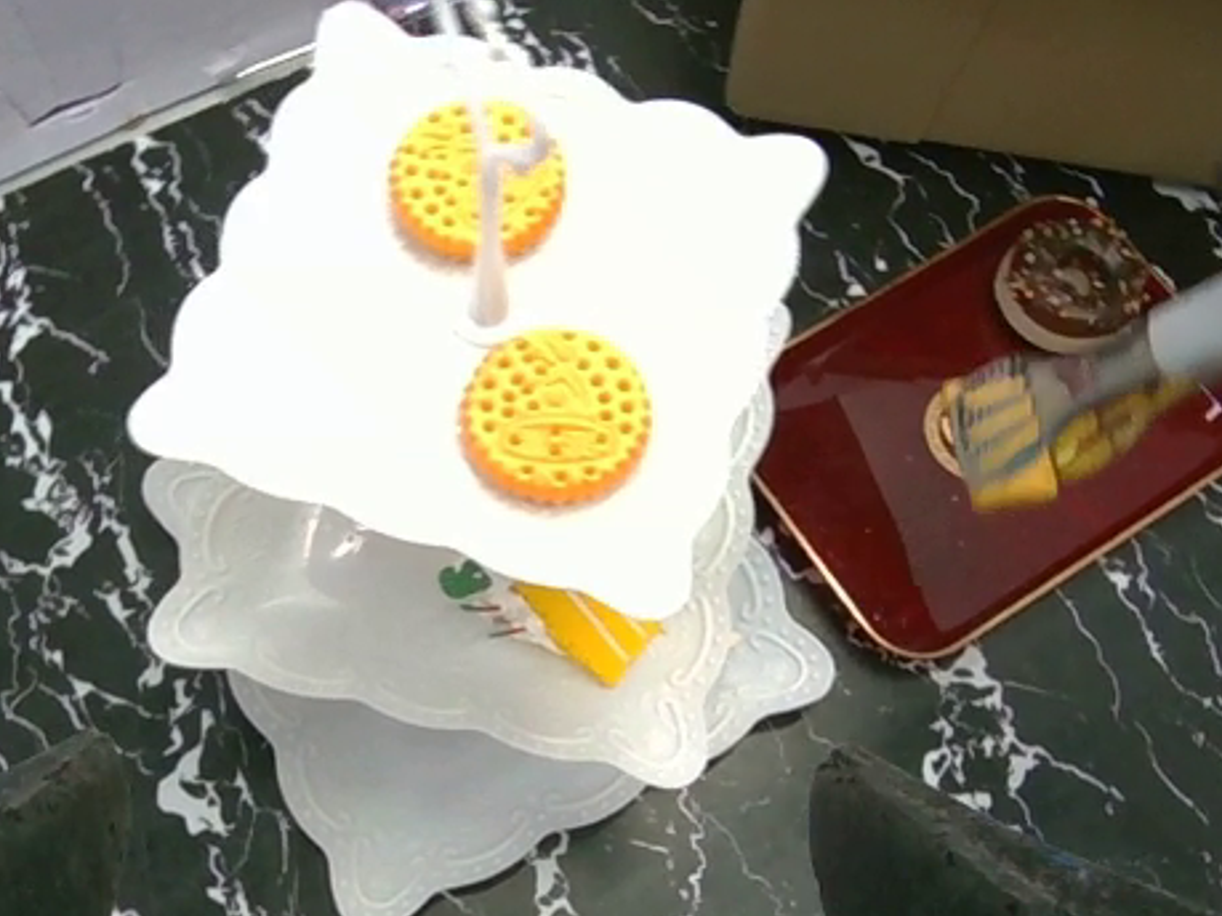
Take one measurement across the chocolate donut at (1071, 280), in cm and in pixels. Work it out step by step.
True size ≈ 7.1 cm
Opposite edges: (1024, 337), (1119, 230)
Apparent size = √((1119 - 1024)² + (337 - 230)²) = 143 px
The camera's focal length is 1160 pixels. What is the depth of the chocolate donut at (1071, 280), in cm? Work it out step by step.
Depth = focal length × true size / apparent size = 1160 × 7.1 / 143 = 57.6 cm
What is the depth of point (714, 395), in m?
0.296
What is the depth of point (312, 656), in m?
0.393
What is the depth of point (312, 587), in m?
0.396
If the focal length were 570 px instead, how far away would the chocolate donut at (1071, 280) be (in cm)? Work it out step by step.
Depth = focal length × true size / apparent size = 570 × 7.1 / 143 = 28.3 cm
